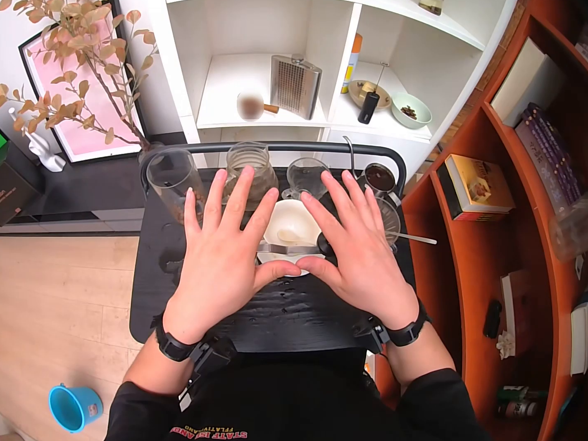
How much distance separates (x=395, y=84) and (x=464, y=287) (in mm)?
738

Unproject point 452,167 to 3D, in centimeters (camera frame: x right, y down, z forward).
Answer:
(49.3, -16.3, 65.9)

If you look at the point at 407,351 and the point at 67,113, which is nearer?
the point at 407,351

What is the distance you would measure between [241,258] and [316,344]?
0.925 ft

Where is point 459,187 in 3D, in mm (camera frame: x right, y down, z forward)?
(500, -99, 639)

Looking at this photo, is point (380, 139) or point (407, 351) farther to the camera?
point (380, 139)

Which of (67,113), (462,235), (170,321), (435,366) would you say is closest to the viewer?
(170,321)

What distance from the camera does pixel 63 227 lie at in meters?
1.00

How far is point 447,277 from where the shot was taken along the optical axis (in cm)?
85.4

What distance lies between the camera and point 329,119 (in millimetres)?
627

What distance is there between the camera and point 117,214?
997 mm

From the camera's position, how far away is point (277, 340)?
429mm

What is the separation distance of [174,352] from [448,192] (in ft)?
2.67

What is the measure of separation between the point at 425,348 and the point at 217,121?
2.207 feet

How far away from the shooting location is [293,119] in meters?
0.63

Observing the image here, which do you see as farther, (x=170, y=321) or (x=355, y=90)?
(x=355, y=90)

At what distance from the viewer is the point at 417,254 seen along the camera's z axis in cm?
86.6

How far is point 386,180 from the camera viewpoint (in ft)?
1.67

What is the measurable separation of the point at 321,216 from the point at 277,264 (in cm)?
6.6

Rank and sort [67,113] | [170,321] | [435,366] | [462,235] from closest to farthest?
[170,321] < [435,366] < [67,113] < [462,235]

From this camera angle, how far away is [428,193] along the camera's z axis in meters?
0.80

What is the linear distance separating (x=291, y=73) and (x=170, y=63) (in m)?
0.27

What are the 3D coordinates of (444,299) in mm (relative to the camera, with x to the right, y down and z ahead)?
(623, 309, 865)
